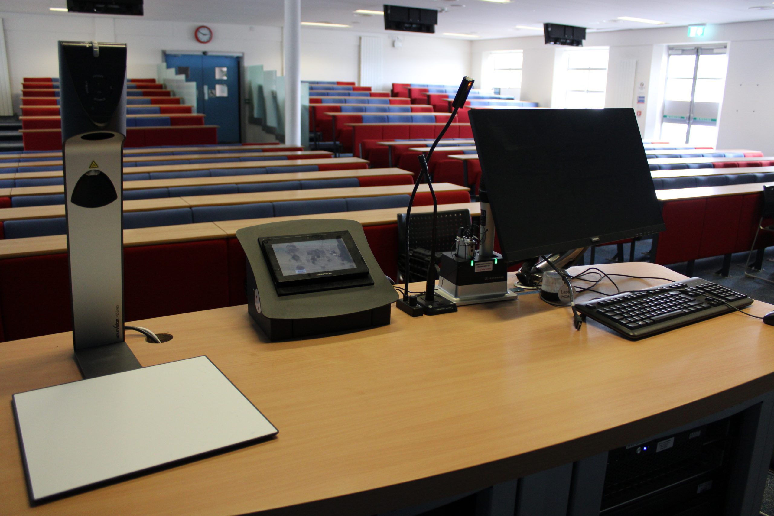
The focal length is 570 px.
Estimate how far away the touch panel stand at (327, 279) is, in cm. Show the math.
Endpoints: (248, 312), (395, 290)
Actual size ≈ 34.2 cm
Size in pixels = √((395 − 248)² + (312 − 290)²) = 149 px
Distance from the camera = focal length × actual size / size in pixels = 570 × 34.2 / 149 = 130.8 cm
